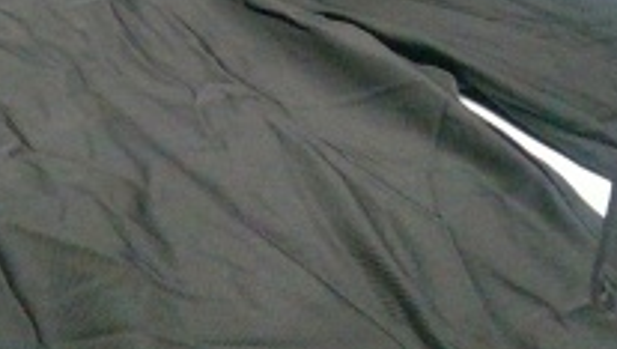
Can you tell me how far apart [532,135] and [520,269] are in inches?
2.66

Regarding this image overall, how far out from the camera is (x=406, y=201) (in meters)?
0.209

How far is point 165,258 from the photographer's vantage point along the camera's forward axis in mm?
168

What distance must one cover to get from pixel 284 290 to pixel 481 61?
147 mm

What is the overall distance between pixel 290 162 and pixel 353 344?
2.46 inches

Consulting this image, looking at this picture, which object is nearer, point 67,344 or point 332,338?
point 67,344

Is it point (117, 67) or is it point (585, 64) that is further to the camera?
point (585, 64)

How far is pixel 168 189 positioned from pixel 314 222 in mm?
44

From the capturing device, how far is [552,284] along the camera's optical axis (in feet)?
0.663

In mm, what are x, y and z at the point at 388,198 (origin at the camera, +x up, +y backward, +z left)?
(-7, -207, -24)

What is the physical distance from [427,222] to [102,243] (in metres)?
0.098

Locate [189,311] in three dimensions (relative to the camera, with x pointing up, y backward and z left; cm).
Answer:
(-3.4, -16.0, 3.0)

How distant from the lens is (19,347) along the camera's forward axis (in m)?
0.140

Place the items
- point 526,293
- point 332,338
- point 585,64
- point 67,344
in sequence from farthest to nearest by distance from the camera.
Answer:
point 585,64 → point 526,293 → point 332,338 → point 67,344

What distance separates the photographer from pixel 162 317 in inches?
6.15

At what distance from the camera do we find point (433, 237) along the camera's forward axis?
0.661 feet

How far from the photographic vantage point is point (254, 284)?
0.563ft

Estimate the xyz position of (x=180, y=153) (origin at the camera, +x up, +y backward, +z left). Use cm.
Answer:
(0.6, -19.5, 4.0)

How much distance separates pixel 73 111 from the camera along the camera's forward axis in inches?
7.64

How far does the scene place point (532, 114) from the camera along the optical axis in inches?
10.16

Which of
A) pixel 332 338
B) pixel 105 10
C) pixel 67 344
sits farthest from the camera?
pixel 105 10

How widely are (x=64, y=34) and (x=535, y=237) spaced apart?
171 mm

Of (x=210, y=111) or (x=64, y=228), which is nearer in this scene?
(x=64, y=228)
